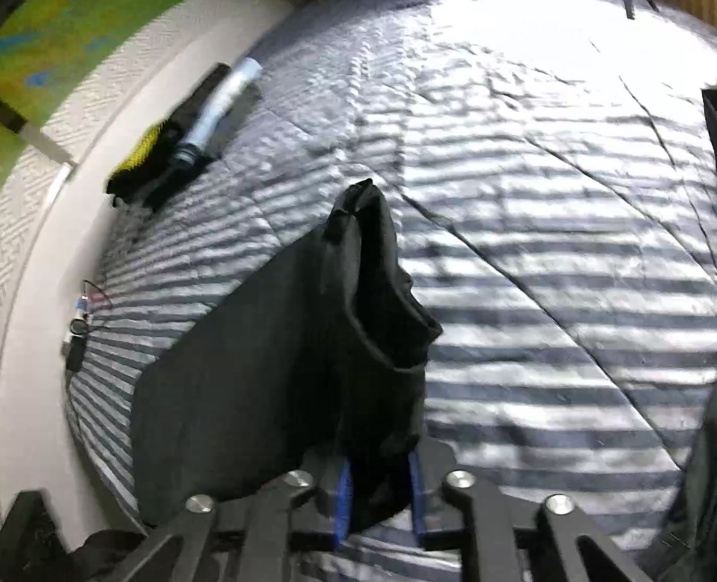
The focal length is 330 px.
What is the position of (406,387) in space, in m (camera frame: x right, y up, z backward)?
(0.013, -0.026, -0.083)

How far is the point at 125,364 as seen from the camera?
38.4 centimetres

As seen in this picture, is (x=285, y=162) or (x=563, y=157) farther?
(x=285, y=162)

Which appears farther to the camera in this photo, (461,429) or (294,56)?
(294,56)

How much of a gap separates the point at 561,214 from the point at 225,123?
523 millimetres

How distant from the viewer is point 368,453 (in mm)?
89

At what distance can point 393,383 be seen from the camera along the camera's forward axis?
0.082 metres

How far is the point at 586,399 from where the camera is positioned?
13.4 centimetres

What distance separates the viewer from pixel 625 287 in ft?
0.469

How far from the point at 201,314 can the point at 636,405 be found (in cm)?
37.8

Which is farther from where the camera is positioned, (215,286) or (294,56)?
(294,56)

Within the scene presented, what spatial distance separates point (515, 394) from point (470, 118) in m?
0.238

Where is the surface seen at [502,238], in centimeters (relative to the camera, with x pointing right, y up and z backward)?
(9.3, 3.6, -19.5)

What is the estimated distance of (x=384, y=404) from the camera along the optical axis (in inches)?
3.33

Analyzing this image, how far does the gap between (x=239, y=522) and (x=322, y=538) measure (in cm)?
2.1

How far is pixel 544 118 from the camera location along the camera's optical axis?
8.44 inches

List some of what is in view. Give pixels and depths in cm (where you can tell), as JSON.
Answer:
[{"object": "black garment", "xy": [272, 363]}, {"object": "bedcover", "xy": [562, 310], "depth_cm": 16.0}, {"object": "pale tube", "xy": [216, 109], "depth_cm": 45.0}]

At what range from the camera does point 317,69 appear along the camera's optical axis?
476 mm
